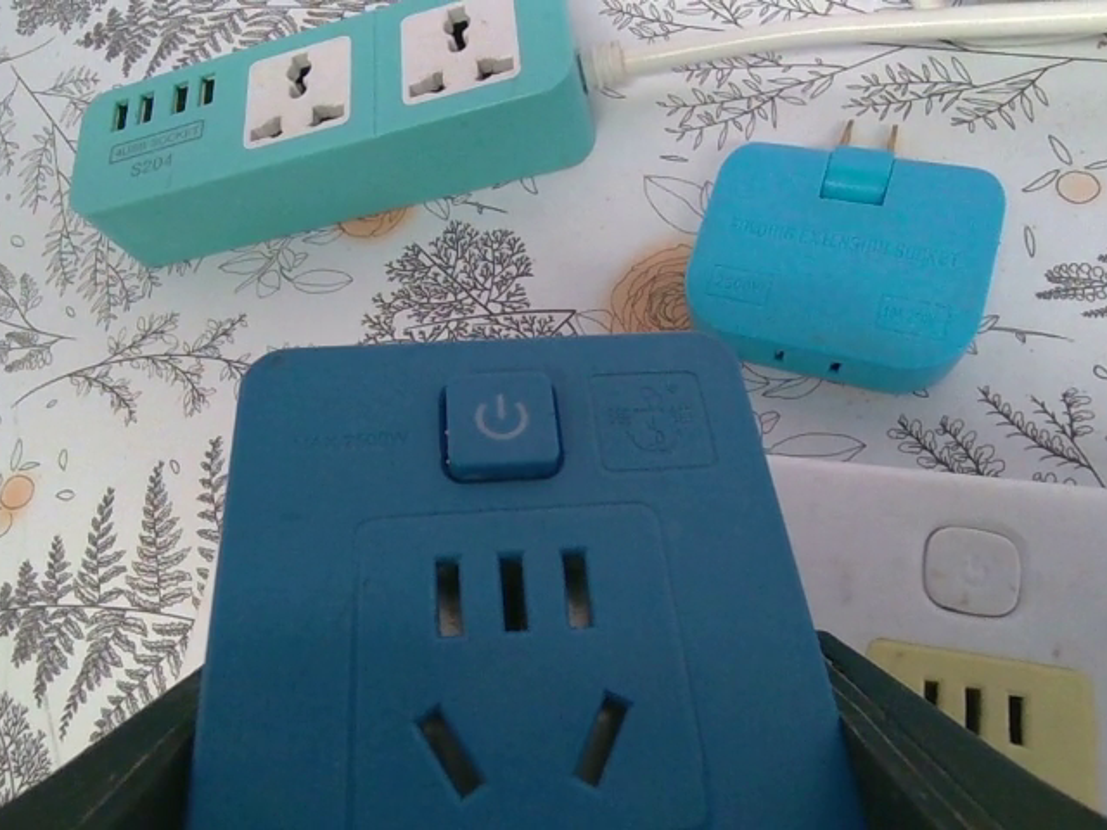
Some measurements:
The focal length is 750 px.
A gripper closing on the plug at (846,237) needs an opening of about 64 mm.
The teal power strip at (409,104) is at a depth of 202 mm.
The plug at (846,237) sits 172 mm from the camera.
